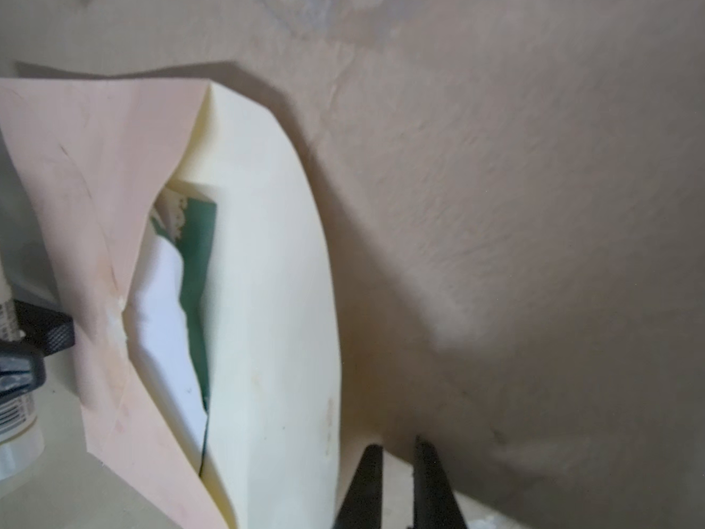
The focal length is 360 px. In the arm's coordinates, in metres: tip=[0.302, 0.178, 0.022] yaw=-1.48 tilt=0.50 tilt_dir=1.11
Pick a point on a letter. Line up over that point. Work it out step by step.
Letter: at (164, 326)
Where the gripper would land: (404, 452)
Gap right in the picture ~ -0.088 m
Gap up in the picture ~ 0.022 m
Picture right, in the arm's axes = (cos(yaw), sin(yaw)) = (cos(-1.48), sin(-1.48)) = (0.091, -0.996)
Picture up, in the arm's axes = (-sin(yaw), cos(yaw)) = (0.996, 0.091)
Move = gap right * picture right + gap up * picture up = -0.088 * (0.091, -0.996) + 0.022 * (0.996, 0.091) = (0.014, 0.090) m
Goal = tip + move = (0.302, 0.178) + (0.014, 0.090) = (0.316, 0.268) m
Length of the move = sqrt(0.014**2 + 0.090**2) = 0.091 m
Lined up to begin with (within 0.02 m)? 0.091 >= 0.02, so no
